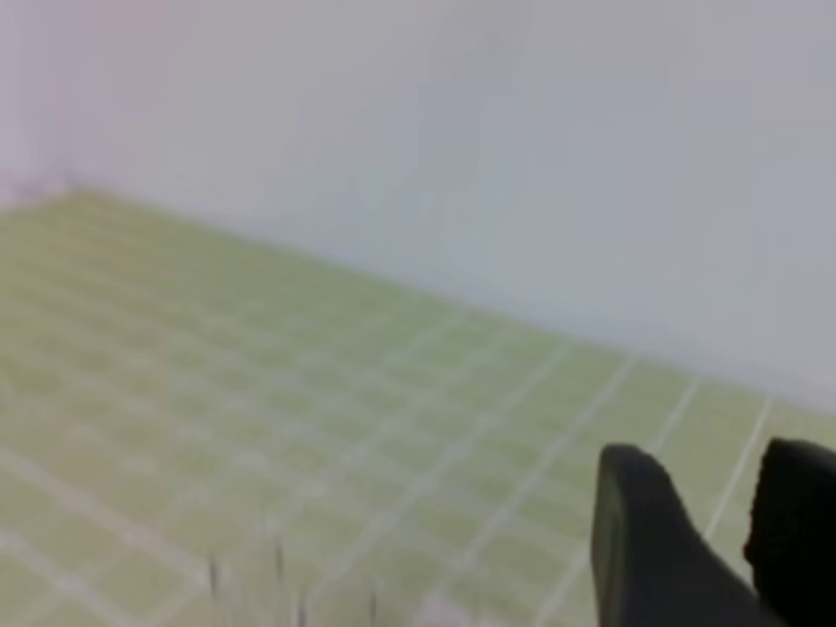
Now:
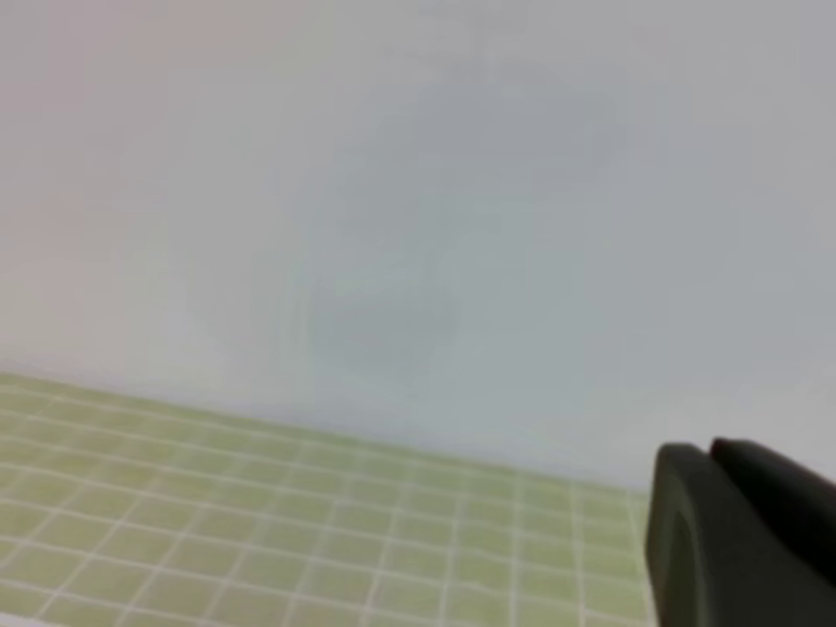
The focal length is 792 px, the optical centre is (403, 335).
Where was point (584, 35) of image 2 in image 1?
out of view
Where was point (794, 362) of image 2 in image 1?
out of view
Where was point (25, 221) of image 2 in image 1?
[524, 165]
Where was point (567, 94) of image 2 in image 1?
out of view
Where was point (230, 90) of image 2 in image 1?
out of view
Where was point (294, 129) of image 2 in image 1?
out of view
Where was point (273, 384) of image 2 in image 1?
out of view
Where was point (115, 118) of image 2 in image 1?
[674, 19]
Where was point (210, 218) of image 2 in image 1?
[797, 160]
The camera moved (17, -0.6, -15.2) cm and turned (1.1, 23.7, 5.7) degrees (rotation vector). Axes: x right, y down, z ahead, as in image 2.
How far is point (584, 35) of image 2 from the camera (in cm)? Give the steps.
Same point in image 1: out of view, so can't triangulate
Depth ~ 54.5 cm
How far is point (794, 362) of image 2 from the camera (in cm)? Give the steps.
Same point in image 1: out of view, so can't triangulate
Depth ~ 59.7 cm
